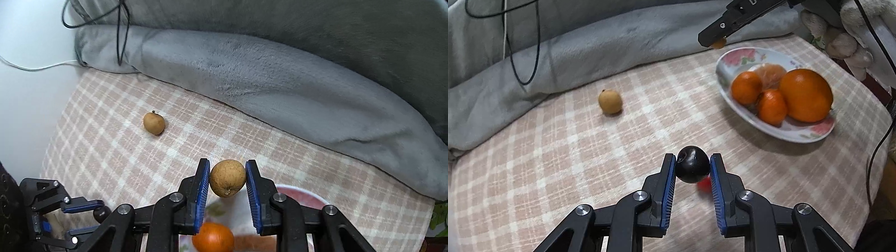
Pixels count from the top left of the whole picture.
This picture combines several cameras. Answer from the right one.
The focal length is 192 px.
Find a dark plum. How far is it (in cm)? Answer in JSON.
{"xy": [692, 164], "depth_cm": 11.8}
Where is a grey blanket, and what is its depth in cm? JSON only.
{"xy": [622, 22], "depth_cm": 24.0}
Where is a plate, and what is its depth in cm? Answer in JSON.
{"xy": [729, 62], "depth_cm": 25.9}
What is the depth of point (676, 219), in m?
0.14
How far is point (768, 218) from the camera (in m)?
0.06
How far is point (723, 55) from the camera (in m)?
0.26
